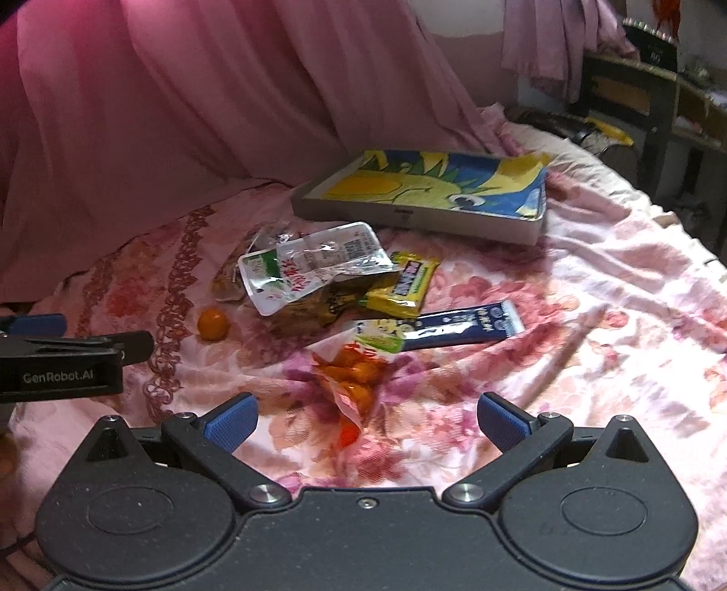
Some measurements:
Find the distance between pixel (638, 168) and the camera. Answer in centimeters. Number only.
52.8
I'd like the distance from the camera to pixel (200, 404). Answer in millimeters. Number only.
257
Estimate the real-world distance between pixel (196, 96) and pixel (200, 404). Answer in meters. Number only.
0.558
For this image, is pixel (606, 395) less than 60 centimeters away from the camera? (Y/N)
Y
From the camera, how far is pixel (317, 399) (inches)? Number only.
10.9
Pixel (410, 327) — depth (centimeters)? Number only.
31.8
